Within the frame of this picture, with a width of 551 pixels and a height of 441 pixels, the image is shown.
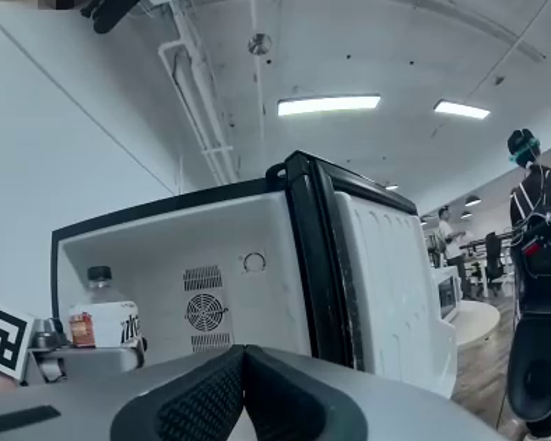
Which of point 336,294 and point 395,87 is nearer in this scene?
point 336,294

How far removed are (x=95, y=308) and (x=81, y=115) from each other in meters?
1.29

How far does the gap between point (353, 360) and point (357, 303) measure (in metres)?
0.05

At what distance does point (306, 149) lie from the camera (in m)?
4.45

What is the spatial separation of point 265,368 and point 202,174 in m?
3.63

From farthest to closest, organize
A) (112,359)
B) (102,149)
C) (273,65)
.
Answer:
(273,65), (102,149), (112,359)

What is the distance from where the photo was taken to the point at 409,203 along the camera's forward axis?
0.44 metres

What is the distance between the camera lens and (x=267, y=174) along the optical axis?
249 mm

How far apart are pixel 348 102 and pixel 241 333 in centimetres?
259.5

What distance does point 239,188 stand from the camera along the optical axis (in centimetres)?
25.8

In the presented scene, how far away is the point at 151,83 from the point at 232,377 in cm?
263.1

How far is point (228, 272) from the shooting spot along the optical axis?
1.419ft

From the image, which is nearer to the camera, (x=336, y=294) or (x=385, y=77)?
(x=336, y=294)

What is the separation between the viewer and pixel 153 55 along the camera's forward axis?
1.63m

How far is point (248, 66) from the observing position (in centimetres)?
239.0

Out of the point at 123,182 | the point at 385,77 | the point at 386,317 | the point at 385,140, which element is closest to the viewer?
the point at 386,317

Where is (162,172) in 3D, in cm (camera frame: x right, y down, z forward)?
(-110.7, -49.7, 191.4)

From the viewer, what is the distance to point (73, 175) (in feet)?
2.50

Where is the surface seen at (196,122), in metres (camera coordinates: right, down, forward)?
(-0.791, -1.038, 2.019)

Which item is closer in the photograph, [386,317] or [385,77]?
[386,317]

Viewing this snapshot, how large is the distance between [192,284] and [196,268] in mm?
39

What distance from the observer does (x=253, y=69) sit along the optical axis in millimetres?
2447

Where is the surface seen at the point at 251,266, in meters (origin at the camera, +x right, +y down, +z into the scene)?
(-0.050, 0.097, 0.434)
